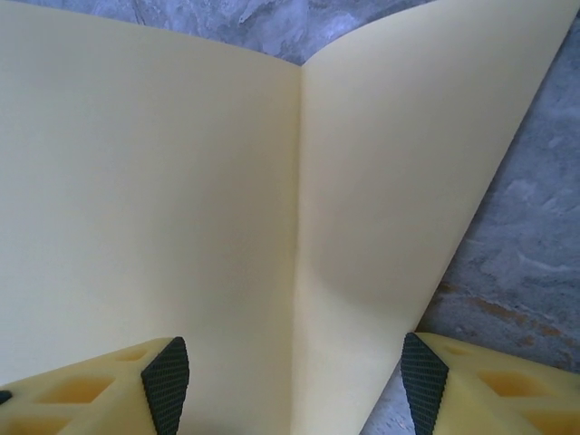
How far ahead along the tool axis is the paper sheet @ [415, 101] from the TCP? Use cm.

About 2.1 cm

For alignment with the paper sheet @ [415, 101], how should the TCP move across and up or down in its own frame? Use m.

Right: 0.029 m; up: 0.061 m

